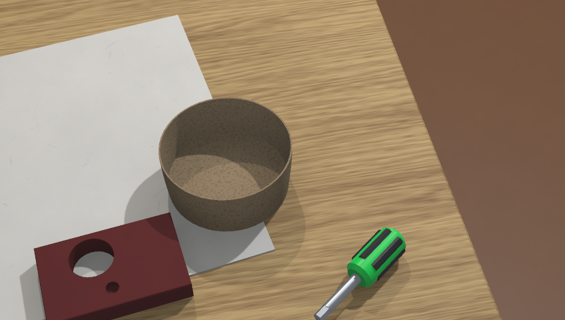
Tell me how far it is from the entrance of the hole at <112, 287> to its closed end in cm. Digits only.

0.5

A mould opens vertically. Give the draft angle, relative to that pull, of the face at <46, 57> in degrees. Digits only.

90

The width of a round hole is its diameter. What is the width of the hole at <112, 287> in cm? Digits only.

1.0

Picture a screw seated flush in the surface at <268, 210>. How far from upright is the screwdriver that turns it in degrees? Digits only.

85

